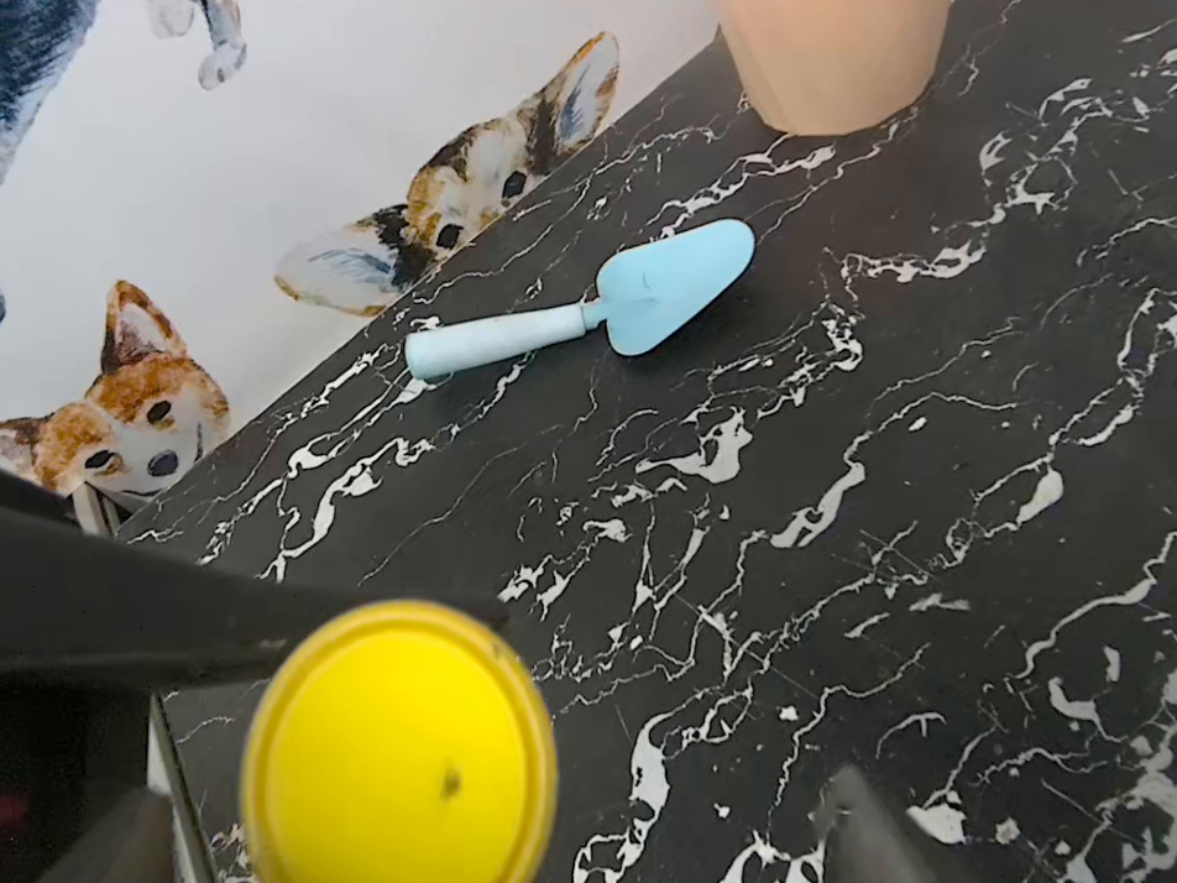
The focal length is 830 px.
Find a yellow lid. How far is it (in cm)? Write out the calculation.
Location: (399, 776)
Edge pixels: (241, 789), (555, 789)
Apparent span = 555 − 241 = 314 px
True span ≈ 3.3 cm
Depth = focal length × true span / apparent span = 830 × 3.3 / 314 = 8.7 cm
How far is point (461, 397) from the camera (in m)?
0.473
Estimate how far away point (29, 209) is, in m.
0.451
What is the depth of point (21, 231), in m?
0.453
